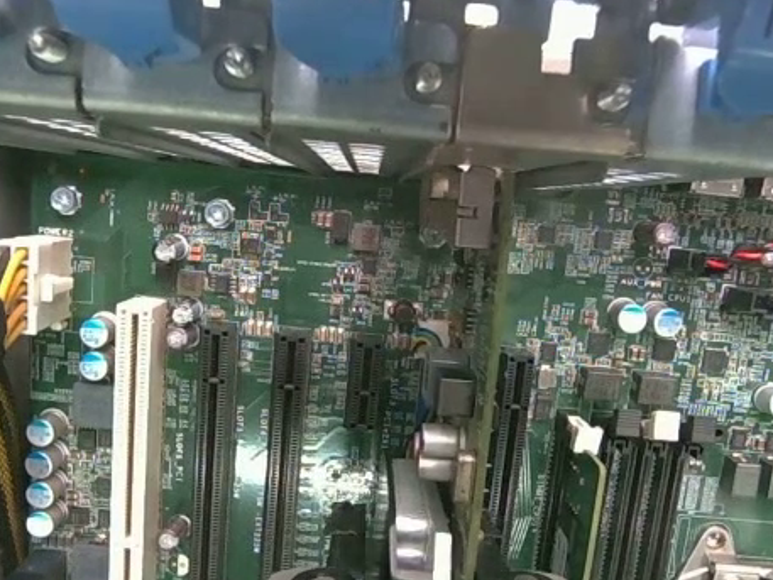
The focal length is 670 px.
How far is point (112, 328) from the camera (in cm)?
18.1
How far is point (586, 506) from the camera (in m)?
0.171
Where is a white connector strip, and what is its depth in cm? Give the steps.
Position in the image: (139, 317)
Edges: (111, 450), (160, 452)
Span in the image = sqrt((160 - 111)^2 + (452 - 450)^2) = 49 px
Real span: about 1.3 cm
Depth = focal length * real span / span in the image = 670 * 1.3 / 49 = 17.8 cm
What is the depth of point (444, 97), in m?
0.073
